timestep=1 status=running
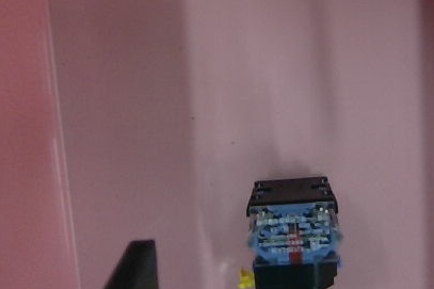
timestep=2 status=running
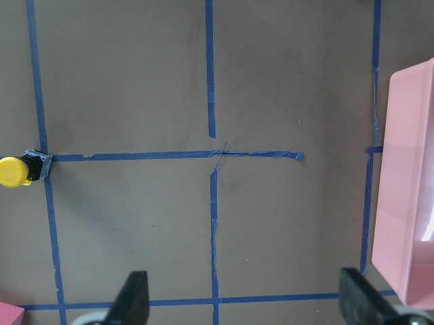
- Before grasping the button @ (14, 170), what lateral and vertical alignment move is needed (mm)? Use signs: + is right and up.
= -262, 26
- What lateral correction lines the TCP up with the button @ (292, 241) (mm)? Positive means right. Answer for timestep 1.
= -3
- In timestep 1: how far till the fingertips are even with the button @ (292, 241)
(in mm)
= 26
